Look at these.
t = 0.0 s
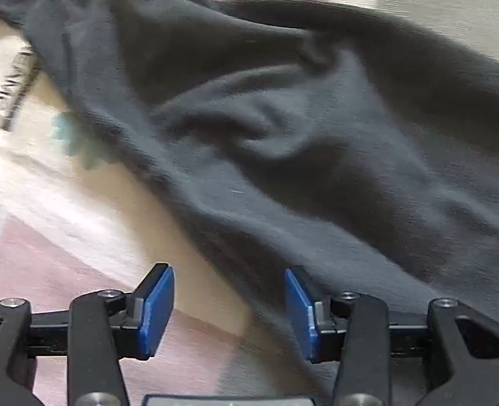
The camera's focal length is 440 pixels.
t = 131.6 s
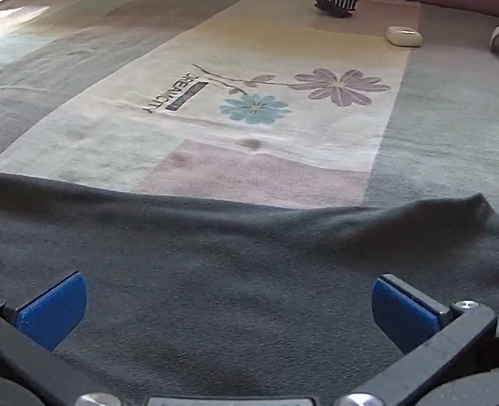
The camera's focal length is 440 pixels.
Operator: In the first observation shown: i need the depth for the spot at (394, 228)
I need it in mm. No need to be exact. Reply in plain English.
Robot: Roughly 188 millimeters.
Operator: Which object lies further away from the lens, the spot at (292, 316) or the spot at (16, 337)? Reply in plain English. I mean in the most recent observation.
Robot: The spot at (292, 316) is further away.
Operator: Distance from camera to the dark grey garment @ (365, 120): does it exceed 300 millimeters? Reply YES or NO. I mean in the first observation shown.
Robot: NO
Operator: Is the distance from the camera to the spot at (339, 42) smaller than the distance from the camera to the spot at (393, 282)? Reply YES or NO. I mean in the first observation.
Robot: NO
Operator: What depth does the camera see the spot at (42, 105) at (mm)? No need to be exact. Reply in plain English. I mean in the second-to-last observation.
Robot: The spot at (42, 105) sits about 277 millimeters away.
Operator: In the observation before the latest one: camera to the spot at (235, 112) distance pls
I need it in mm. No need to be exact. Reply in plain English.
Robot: That's 220 millimeters.
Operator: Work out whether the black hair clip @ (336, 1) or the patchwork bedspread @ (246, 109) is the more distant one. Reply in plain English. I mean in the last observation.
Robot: That would be the black hair clip.
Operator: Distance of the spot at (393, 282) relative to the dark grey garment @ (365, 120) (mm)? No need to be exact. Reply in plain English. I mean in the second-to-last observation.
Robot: ~75 millimeters
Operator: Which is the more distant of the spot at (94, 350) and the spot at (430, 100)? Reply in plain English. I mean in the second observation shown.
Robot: The farther one is the spot at (430, 100).
